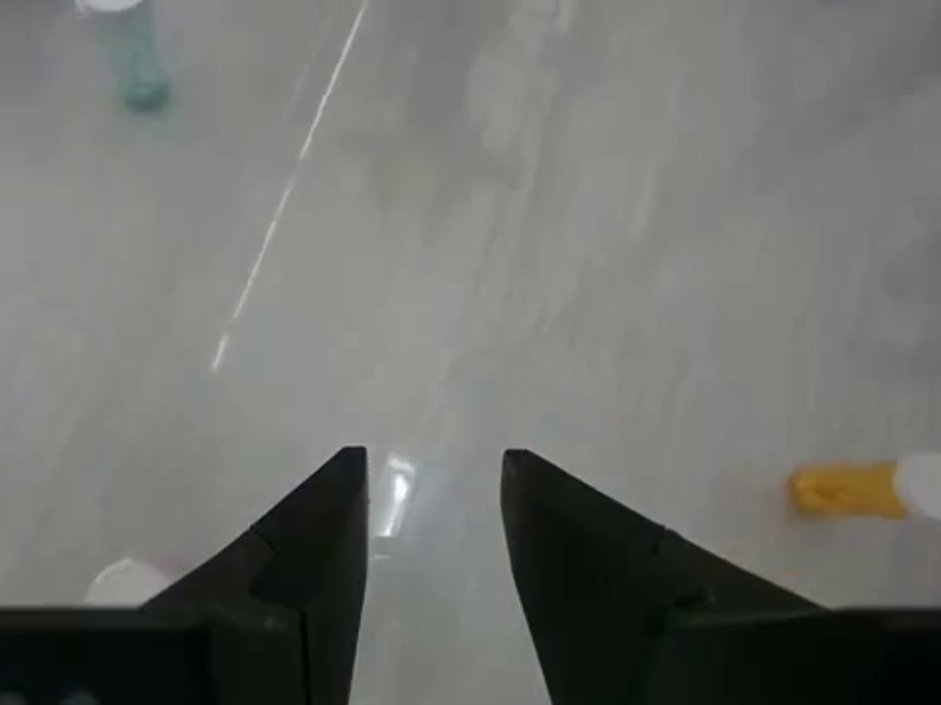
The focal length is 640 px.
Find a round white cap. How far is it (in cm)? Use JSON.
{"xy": [932, 482], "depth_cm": 23.4}
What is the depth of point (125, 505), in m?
0.245
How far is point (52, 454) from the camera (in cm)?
24.5
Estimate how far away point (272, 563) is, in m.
0.066
